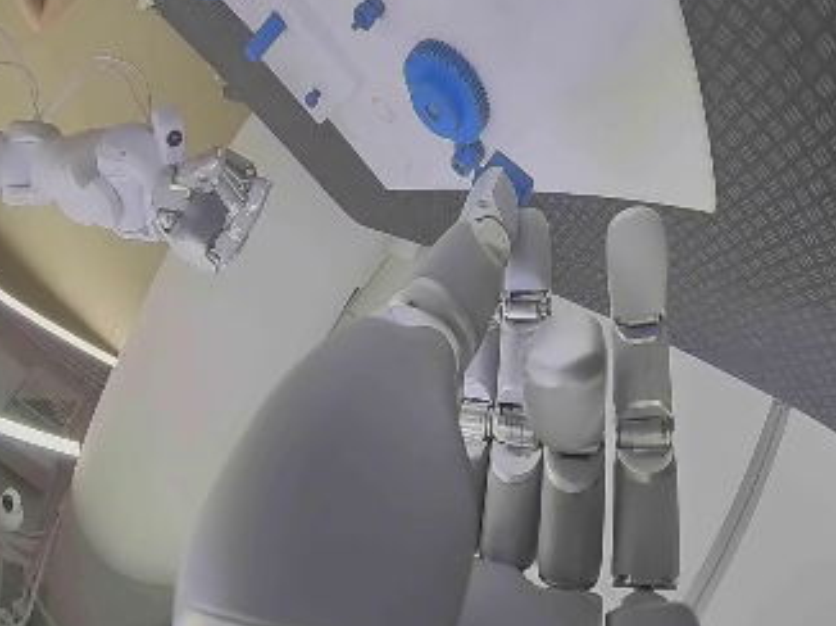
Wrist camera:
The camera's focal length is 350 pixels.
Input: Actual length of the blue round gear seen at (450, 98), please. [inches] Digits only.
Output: 2.2
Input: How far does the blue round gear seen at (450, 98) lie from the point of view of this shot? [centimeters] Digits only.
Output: 18.1
